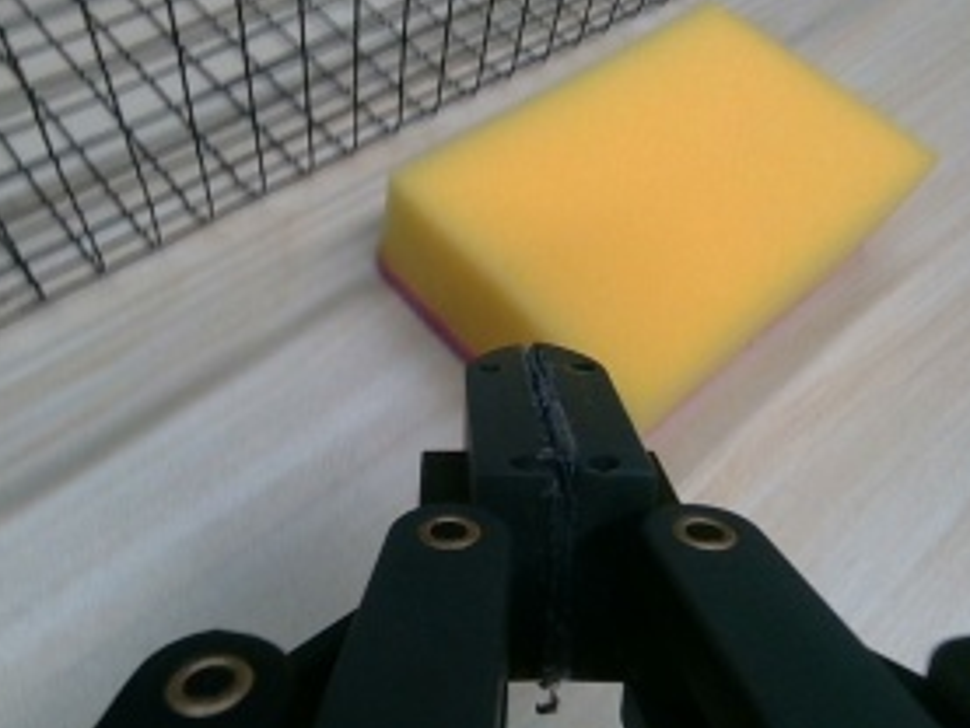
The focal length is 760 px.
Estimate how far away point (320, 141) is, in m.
0.194
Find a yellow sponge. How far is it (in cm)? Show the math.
Location: (635, 215)
Edges: (550, 92), (758, 329)
Size in pixels = √((758 − 550)² + (329 − 92)²) = 315 px
Real size ≈ 7.0 cm
Distance = focal length × real size ÷ size in pixels = 760 × 7.0 ÷ 315 = 16.9 cm
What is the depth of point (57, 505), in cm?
14.1
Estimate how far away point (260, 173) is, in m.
0.184
